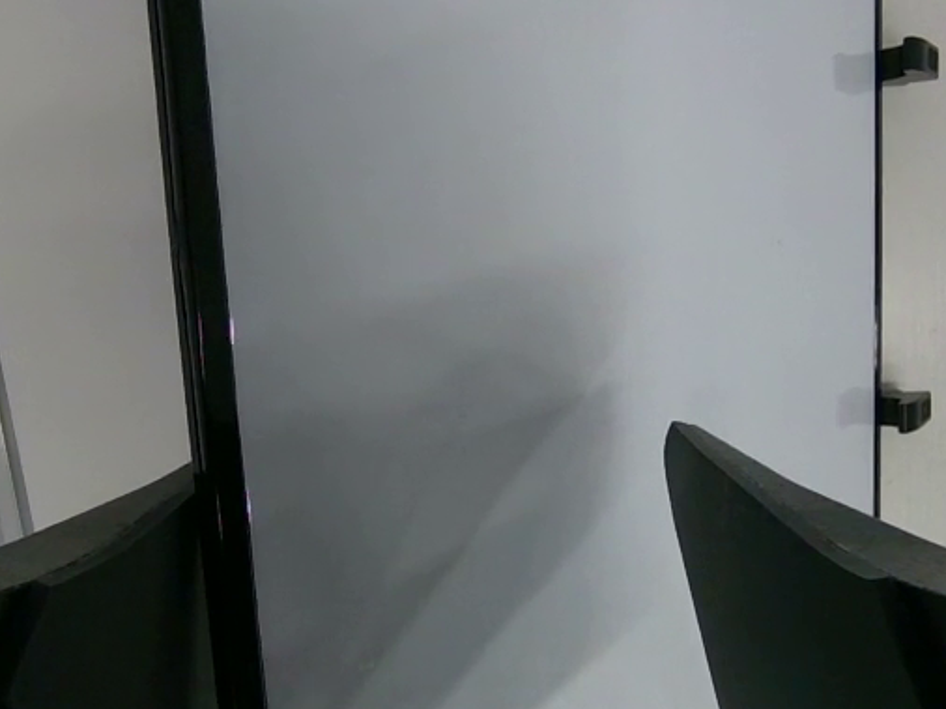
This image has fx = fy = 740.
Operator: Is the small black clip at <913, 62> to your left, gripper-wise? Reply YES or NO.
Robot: NO
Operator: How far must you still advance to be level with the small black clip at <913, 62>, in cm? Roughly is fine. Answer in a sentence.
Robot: Along the tool axis, the small black clip at <913, 62> sits beyond the tool tip by 20 cm.
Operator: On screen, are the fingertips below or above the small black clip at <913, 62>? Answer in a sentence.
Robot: The fingertips appear below the small black clip at <913, 62> in the shot.
